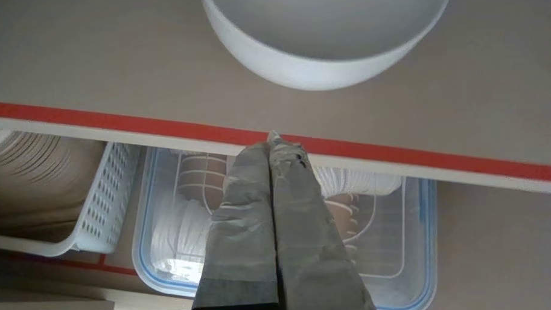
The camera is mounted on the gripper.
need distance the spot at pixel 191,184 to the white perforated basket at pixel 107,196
about 13.2 cm
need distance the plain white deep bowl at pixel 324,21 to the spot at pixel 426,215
about 25.5 cm
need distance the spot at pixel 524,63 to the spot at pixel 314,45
about 12.6 cm
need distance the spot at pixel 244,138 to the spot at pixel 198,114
about 3.0 cm
